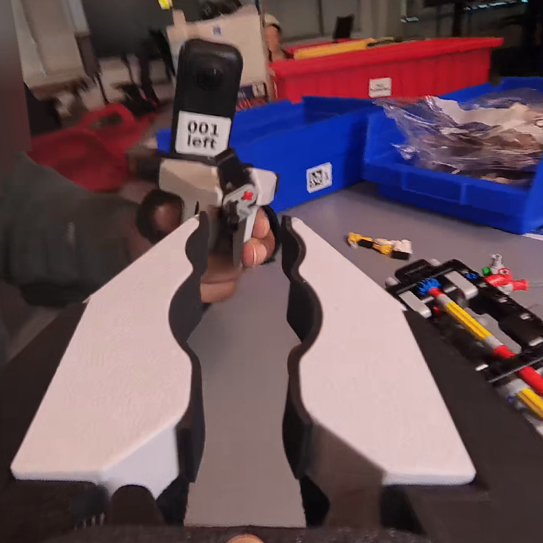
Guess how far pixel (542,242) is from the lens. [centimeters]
42.3 cm
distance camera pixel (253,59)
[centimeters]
119.3 cm
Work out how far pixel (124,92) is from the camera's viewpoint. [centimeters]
454.0 cm
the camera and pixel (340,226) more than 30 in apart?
no
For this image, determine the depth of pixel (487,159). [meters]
0.454 m
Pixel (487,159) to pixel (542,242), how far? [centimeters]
10.0 cm
